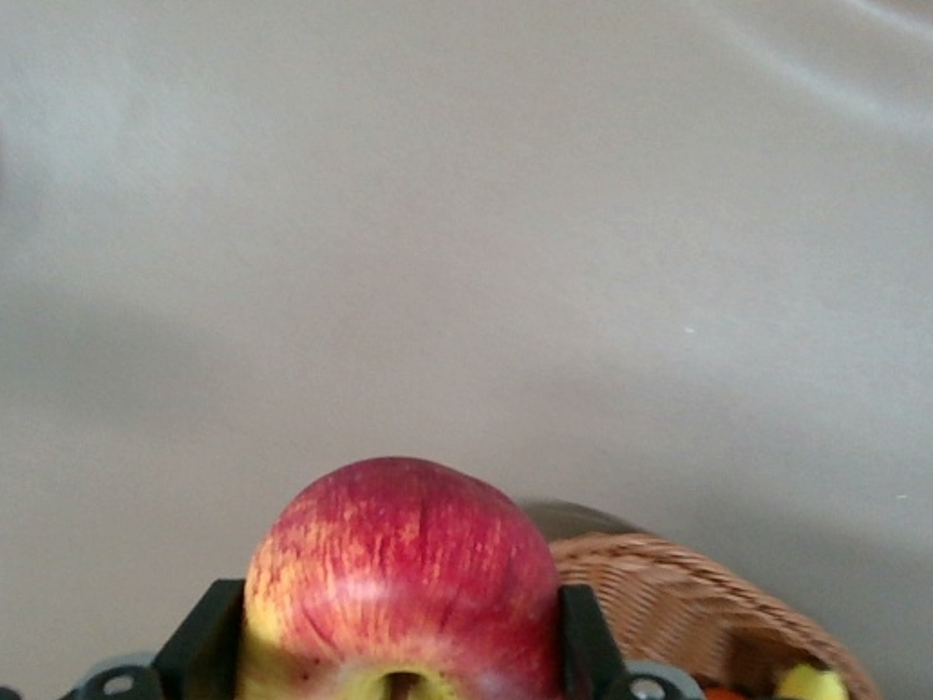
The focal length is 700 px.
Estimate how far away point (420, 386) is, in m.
0.477
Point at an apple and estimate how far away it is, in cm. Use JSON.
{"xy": [398, 619], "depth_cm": 12.5}
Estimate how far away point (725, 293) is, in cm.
48.0
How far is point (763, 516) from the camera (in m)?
0.509
